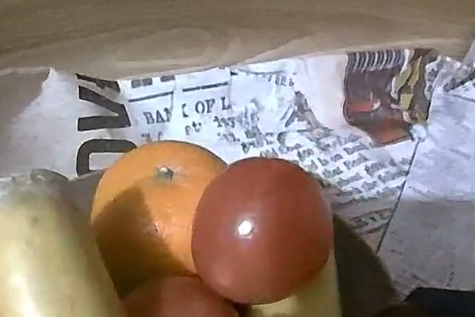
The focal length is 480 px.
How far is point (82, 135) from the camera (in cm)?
25.8
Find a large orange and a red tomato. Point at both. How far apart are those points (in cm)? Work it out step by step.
Large orange: pixel (148, 194), depth ≈ 17.7 cm
Red tomato: pixel (261, 240), depth ≈ 14.1 cm
Offset in the image plane ≈ 4.4 cm
Depth offset = 17.7 - 14.1 = 3.6 cm
Distance = √(offset in the image plane² + depth offset²) = √(4.4² + 3.6²) = 5.7 cm
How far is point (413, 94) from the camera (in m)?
0.38
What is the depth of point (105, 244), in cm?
17.8
